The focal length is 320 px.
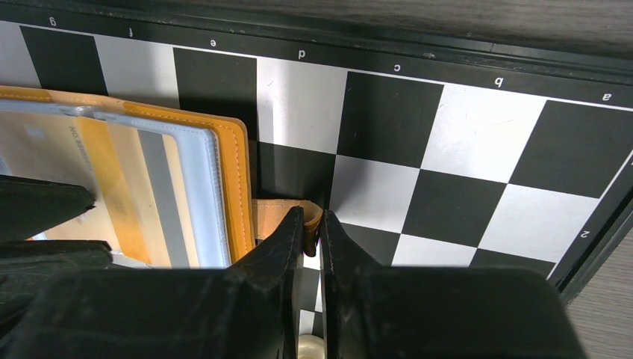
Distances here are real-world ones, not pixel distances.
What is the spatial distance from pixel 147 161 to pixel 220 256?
56 mm

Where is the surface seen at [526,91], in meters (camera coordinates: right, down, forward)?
(0.073, -0.031, 0.113)

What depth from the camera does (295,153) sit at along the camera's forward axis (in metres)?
0.142

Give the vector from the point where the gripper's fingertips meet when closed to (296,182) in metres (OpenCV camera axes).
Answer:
(-0.007, -0.016, 0.000)

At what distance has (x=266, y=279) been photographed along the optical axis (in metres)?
0.072

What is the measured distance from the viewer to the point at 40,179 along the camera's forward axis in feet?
0.516

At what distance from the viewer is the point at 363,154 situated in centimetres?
13.7

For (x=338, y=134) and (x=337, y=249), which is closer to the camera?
(x=337, y=249)

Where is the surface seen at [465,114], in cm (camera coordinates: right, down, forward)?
(5.5, -2.5, 12.1)

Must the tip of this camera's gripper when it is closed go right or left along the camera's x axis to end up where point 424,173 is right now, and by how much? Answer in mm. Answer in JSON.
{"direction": "right", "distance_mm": 48}

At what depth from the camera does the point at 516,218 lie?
0.453ft

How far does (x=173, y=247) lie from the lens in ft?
0.551

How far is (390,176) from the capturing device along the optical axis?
0.139m

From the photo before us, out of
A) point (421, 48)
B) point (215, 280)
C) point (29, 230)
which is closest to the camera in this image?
point (215, 280)

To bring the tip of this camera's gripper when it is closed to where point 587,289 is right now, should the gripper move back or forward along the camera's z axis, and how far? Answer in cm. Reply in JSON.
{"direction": "forward", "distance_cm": 2.3}

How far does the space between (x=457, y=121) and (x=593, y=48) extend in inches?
2.25

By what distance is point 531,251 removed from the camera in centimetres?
14.5

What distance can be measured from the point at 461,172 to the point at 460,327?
0.369ft

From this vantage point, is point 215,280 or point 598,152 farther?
point 598,152

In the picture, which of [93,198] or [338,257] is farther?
[93,198]

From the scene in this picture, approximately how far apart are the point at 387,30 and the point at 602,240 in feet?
0.414

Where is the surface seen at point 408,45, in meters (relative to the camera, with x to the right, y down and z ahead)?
(0.032, -0.047, 0.113)

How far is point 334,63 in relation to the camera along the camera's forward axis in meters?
0.120

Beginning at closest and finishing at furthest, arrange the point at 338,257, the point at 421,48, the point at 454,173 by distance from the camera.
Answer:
the point at 338,257, the point at 421,48, the point at 454,173

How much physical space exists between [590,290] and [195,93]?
0.736 feet

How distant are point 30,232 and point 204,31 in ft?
0.439

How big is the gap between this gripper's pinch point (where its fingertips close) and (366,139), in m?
0.044
